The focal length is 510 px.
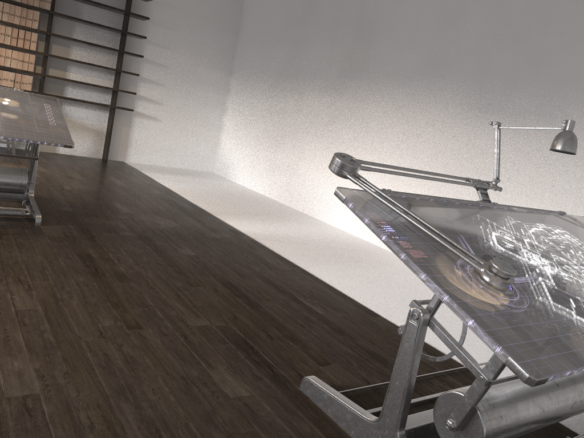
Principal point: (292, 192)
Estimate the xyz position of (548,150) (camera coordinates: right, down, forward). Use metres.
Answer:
(2.06, -0.34, 4.06)

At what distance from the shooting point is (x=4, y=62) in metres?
6.43

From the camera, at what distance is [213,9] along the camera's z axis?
8077 millimetres

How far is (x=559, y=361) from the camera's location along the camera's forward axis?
4.44ft

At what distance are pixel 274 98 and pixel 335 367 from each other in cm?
540

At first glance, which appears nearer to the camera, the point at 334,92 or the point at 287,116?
the point at 334,92

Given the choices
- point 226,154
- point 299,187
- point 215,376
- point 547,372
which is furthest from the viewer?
point 226,154

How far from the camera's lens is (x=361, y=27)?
598 centimetres

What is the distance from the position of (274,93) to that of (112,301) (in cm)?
517

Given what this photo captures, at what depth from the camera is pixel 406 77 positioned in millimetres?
5345

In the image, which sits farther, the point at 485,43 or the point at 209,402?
the point at 485,43

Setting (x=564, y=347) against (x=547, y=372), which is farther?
(x=564, y=347)

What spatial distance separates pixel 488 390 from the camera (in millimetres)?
1715

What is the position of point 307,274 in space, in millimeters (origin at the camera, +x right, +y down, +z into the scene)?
(120, 629, 3875)

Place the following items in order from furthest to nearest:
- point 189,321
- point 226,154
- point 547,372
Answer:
1. point 226,154
2. point 189,321
3. point 547,372

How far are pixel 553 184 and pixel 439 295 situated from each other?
3050 millimetres

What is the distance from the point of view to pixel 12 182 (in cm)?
373

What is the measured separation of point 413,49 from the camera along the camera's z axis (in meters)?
5.30

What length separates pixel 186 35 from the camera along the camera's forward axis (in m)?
7.92

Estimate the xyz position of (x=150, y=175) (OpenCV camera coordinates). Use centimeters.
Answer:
(-197, -24, 705)

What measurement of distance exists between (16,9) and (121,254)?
15.1 ft

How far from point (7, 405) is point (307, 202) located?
197 inches

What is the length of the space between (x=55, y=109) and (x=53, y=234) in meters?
1.15
